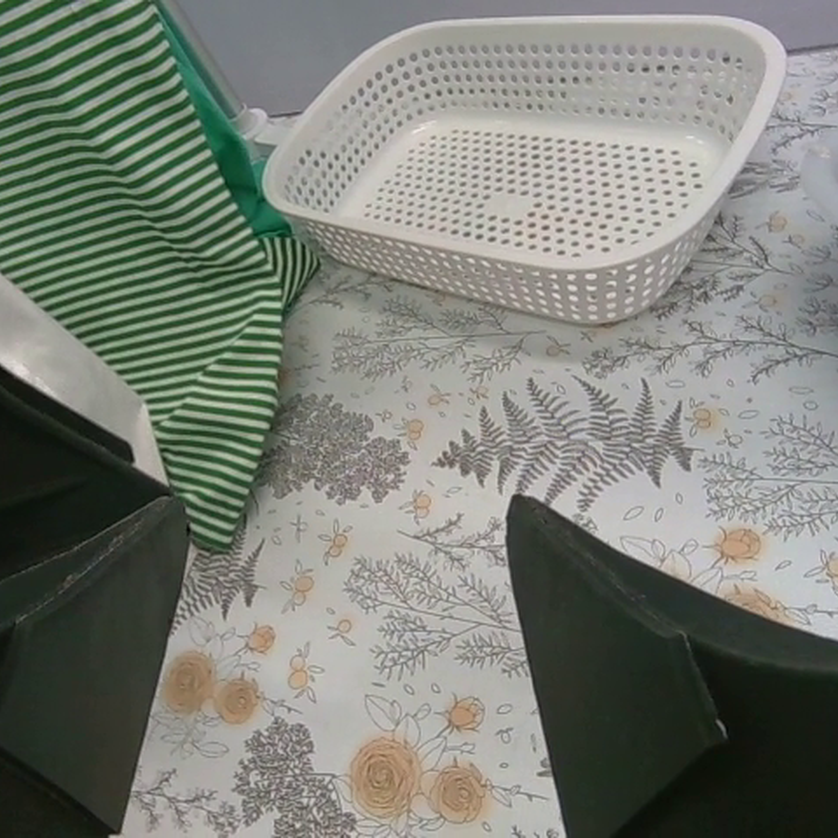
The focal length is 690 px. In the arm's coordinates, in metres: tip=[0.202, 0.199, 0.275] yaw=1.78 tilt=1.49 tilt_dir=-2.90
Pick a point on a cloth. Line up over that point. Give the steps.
Cloth: pixel (61, 149)
Spot straight below the gripper: (546, 739)
Error right in the image ≈ -0.237 m
Error up in the image ≈ 0.349 m
Image right, in the arm's axes = (cos(yaw), sin(yaw)) = (cos(1.78), sin(1.78)) = (-0.208, 0.978)
Image up, in the arm's axes = (-sin(yaw), cos(yaw)) = (-0.978, -0.208)
Move = error right * image right + error up * image up = -0.237 * (-0.208, 0.978) + 0.349 * (-0.978, -0.208) = (-0.292, -0.304) m
New position = tip + move = (0.202, 0.199) + (-0.292, -0.304) = (-0.090, -0.105) m
Distance to move = sqrt((-0.292)^2 + (-0.304)^2) = 0.422 m
Already lined up (within 0.02 m)? 0.422 >= 0.02, so no
